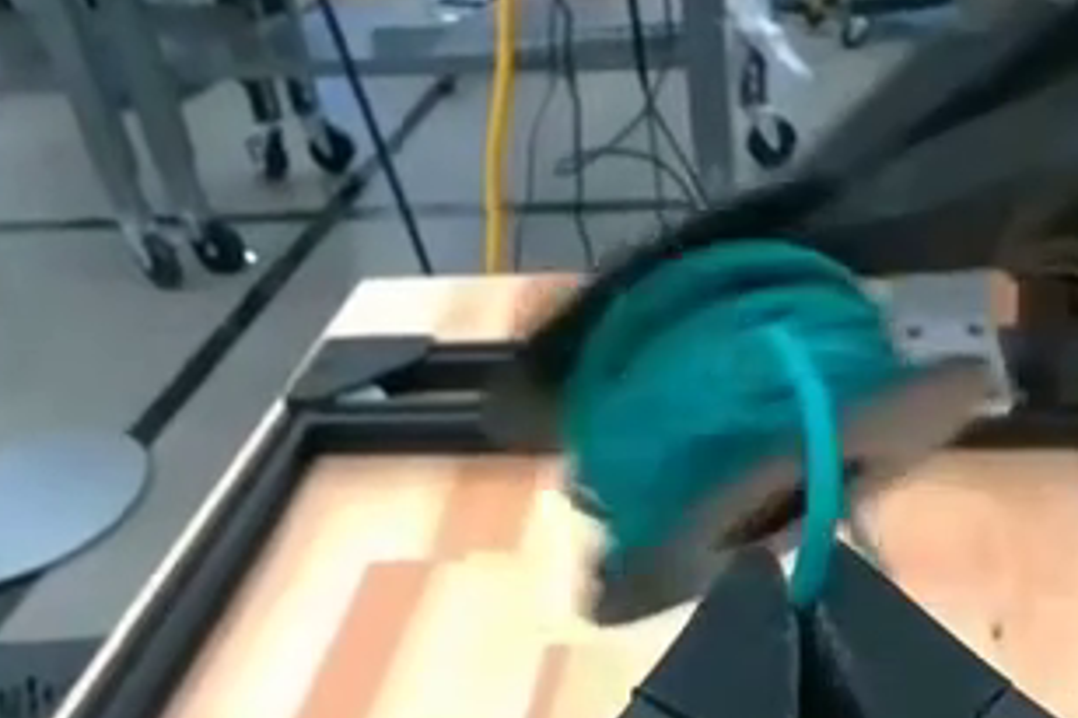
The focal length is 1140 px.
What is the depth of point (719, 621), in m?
0.086
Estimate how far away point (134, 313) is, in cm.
240.9
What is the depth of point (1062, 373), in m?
0.502
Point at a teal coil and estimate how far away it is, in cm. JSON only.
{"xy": [740, 344], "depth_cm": 14.3}
